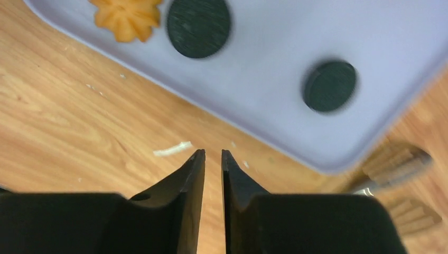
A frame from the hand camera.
From the fingertips, the distance to the tray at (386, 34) comes to 7.2 inches.
